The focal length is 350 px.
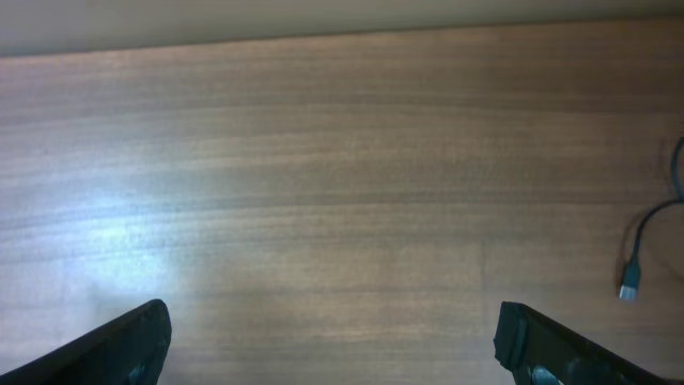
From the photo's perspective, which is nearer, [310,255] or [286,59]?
[310,255]

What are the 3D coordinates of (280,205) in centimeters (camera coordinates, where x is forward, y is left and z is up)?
(41.5, 6.9, -1.7)

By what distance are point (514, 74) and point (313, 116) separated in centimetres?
26.8

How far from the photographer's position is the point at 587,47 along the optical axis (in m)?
0.456

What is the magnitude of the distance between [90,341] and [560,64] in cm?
54.9

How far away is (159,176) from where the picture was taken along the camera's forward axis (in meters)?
0.427

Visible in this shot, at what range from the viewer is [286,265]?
398mm

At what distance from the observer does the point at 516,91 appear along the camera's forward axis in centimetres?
44.3

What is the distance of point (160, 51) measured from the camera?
0.469 metres

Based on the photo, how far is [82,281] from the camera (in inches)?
15.70

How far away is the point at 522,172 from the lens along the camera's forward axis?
0.418 m

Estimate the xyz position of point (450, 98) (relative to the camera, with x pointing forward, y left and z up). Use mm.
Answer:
(443, -143, 119)

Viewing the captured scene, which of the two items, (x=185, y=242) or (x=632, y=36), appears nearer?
(x=185, y=242)

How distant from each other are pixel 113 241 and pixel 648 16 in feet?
2.461

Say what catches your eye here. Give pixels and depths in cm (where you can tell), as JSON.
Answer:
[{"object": "silver-tipped plug", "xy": [630, 282], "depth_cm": 37.8}, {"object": "thin black cord", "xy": [647, 216]}]

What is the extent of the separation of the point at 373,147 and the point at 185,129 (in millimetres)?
240

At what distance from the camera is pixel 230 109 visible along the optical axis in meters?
0.446

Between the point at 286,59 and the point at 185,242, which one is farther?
the point at 286,59
